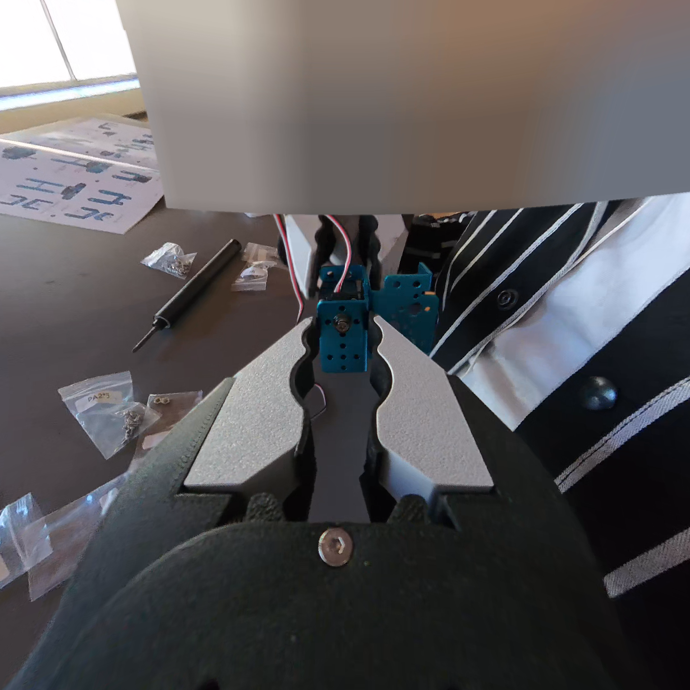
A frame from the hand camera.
Need depth of point (245, 490) from the camera.
63 millimetres

Need depth of point (196, 442) from the camera.
73 millimetres

Need depth of point (327, 465) from the camera.
216 millimetres

Need depth of point (77, 383) from the camera.
207 millimetres

Need depth of point (569, 438) from the camera.
136 millimetres

Need depth of point (647, 293) from the camera.
126 millimetres

